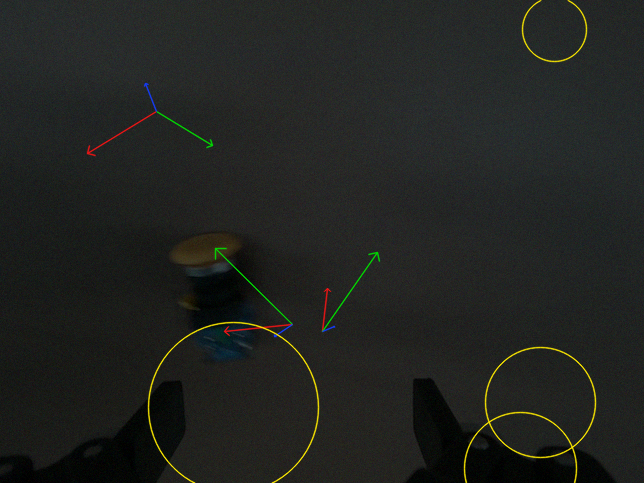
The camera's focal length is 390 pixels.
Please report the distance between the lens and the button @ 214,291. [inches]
That's 9.3 inches.

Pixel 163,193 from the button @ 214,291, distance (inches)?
About 2.7 inches apart.

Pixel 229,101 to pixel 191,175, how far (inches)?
2.0 inches or so.

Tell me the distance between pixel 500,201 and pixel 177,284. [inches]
8.6 inches or so.

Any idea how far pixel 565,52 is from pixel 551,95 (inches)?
0.9 inches or so.

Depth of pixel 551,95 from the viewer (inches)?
It's 9.2 inches away.

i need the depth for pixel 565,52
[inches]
Approximately 8.9 inches.

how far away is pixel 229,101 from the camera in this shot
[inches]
8.9 inches or so.

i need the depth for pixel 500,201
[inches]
9.9 inches.

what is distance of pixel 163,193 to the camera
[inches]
About 9.5 inches.

